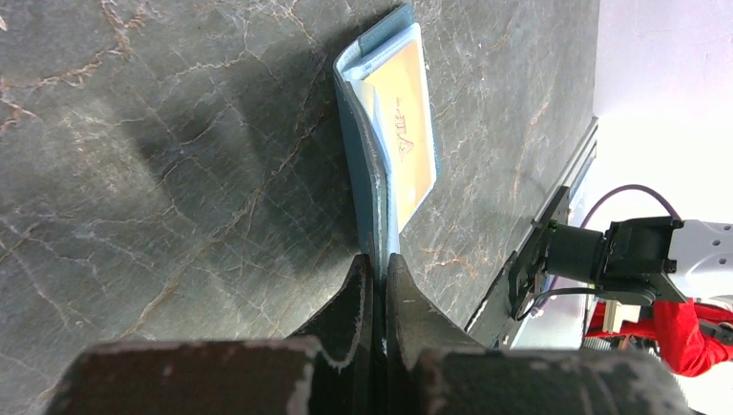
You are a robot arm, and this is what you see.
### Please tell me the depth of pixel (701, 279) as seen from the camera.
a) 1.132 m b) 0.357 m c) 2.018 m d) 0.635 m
b) 0.357 m

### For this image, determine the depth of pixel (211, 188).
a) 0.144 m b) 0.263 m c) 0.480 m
a) 0.144 m

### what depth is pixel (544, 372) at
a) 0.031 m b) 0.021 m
a) 0.031 m

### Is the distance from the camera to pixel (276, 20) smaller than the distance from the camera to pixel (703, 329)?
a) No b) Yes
b) Yes

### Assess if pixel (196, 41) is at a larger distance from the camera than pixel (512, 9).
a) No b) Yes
a) No

